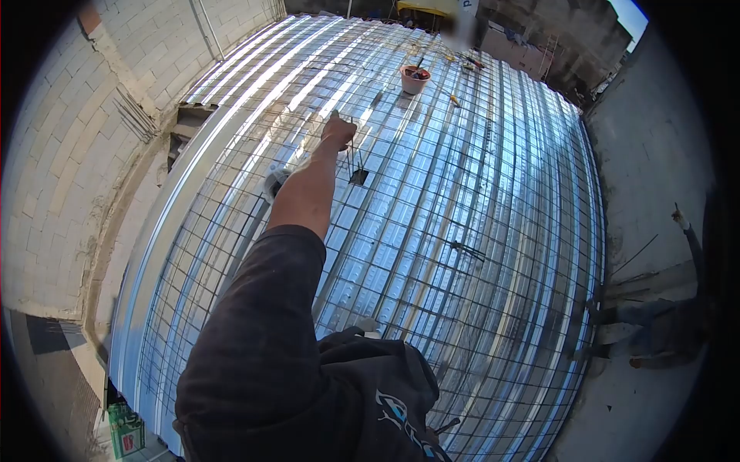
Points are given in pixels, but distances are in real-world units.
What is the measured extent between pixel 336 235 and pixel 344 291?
337 mm

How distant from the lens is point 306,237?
245 mm

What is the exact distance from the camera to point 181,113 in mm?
1875

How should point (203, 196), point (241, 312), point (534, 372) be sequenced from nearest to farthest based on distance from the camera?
1. point (241, 312)
2. point (534, 372)
3. point (203, 196)

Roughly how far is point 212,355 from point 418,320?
51.44 inches

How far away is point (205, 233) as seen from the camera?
1438 mm

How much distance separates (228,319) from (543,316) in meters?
1.854

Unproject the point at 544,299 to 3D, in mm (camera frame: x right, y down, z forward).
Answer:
(1327, 415, 1287)

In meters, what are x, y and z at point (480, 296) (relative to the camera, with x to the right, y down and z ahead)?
(0.742, 0.335, 1.296)

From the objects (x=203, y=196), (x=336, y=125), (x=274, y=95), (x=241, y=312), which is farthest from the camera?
(x=274, y=95)

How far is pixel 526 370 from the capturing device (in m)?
1.154

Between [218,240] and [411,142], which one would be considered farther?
[411,142]

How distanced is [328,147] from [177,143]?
2876 mm

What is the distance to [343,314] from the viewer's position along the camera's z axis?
1.319 m

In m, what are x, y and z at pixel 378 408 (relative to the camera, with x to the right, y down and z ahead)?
(0.019, 0.175, 0.203)

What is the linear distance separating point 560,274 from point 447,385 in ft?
3.981

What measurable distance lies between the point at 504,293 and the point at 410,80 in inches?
70.58

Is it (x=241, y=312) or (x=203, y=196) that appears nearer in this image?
(x=241, y=312)

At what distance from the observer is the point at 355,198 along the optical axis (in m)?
1.524

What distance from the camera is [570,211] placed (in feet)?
4.744

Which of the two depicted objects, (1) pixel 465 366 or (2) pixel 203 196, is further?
(2) pixel 203 196

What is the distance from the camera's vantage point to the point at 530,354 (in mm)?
1188

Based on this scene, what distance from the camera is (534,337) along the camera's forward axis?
1.228 meters
